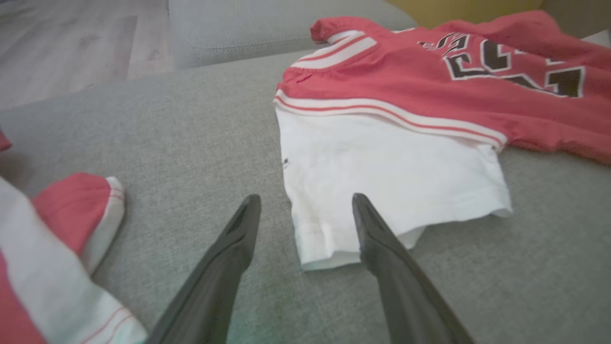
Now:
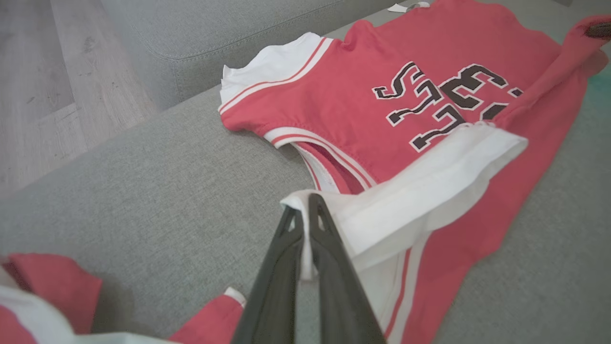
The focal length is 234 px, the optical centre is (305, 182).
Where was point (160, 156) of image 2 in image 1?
[134, 89]
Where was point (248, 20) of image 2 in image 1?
[273, 30]
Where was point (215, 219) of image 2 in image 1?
[146, 131]
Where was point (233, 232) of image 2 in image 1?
[154, 143]
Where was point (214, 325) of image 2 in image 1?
[68, 194]
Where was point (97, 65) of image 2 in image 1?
[154, 70]
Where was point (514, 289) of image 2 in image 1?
[464, 271]
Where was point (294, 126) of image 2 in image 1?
moved
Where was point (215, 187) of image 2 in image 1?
[163, 111]
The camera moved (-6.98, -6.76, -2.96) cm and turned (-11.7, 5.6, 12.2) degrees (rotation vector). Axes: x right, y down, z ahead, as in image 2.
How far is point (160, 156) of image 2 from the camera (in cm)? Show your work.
Match in image 1: (134, 89)
Lens distortion: small
Without the rotation = (134, 89) rotated by (11.7, -5.6, -12.2) degrees = (51, 67)
Disparity in x = 51 − 160 = -109 px
Pixels from centre = 51 − 305 = -254 px
Depth = (focal length × move right − pixels from centre × move ahead) ÷ disparity = (234 × (-6.98) − (-254) × (-2.96)) ÷ (-109) = (-1633.32 − 751.84) ÷ (-109) = -2385.16 ÷ (-109) = 21.9 cm
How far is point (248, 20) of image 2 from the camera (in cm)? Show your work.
Match in image 1: (273, 30)
Lens distortion: small
Without the rotation = (273, 30) rotated by (11.7, -5.6, -12.2) degrees = (197, -39)
Disparity in y = -39 − 20 = -59 px
Pixels from centre = -39 − 182 = -221 px
Depth = (focal length × move down − pixels from centre × move ahead) ÷ disparity = (234 × (-6.76) − (-221) × (-2.96)) ÷ (-59) = (-1581.84 − 654.16) ÷ (-59) = -2236 ÷ (-59) = 37.9 cm
